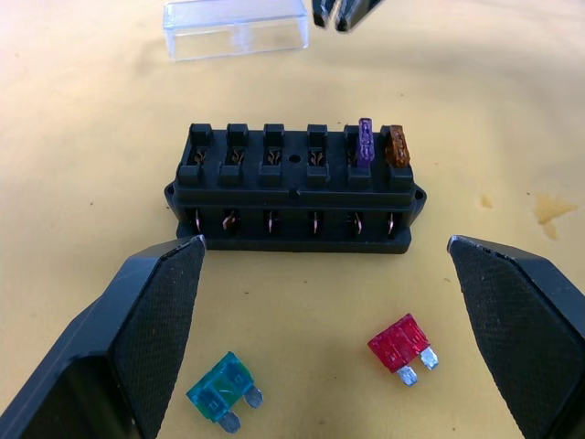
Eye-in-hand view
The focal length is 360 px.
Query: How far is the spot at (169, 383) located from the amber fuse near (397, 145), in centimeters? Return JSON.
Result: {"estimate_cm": 11}
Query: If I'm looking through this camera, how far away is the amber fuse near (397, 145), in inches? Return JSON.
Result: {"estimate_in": 6}
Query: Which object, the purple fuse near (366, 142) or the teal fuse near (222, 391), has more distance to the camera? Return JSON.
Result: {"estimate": "purple fuse"}
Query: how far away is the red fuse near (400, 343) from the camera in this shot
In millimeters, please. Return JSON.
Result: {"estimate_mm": 124}
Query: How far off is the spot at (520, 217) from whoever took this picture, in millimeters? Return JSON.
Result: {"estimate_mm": 160}
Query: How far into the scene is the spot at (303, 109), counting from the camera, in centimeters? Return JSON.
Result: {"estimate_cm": 21}
